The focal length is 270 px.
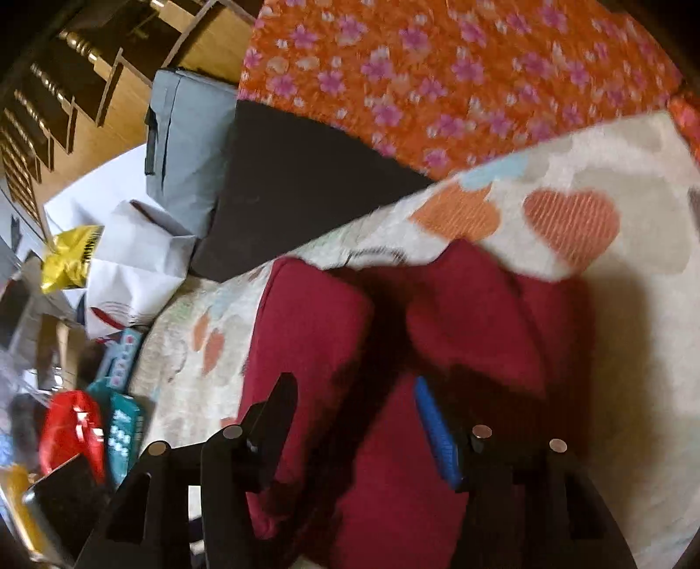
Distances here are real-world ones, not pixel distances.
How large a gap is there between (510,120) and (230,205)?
1.489 ft

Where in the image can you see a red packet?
(70, 433)

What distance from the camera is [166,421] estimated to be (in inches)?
17.74

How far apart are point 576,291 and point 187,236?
0.848m

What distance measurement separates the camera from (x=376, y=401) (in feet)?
0.560

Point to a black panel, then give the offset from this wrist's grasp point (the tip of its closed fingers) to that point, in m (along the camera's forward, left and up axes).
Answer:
(298, 184), offset (0.225, 0.078, 0.218)

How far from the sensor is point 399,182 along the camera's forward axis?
0.319m

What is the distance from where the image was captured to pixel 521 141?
8.58 inches

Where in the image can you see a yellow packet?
(70, 258)

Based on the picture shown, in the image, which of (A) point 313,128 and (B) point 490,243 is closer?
(B) point 490,243

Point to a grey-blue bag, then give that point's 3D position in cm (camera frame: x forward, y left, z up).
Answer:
(188, 144), at (35.9, 30.0, 30.5)

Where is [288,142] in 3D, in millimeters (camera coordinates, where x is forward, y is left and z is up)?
(295, 82, 218)

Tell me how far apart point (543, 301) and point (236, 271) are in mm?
609

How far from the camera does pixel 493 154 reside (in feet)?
0.810

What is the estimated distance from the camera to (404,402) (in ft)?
0.536

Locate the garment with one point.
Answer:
[315, 332]

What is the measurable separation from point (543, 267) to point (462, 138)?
190mm

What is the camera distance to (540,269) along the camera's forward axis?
154 millimetres

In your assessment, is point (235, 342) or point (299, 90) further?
point (235, 342)

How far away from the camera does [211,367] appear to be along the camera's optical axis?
0.440m

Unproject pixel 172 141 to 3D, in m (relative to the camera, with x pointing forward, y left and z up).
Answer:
(0.359, 0.347, 0.328)

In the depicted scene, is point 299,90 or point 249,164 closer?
point 299,90
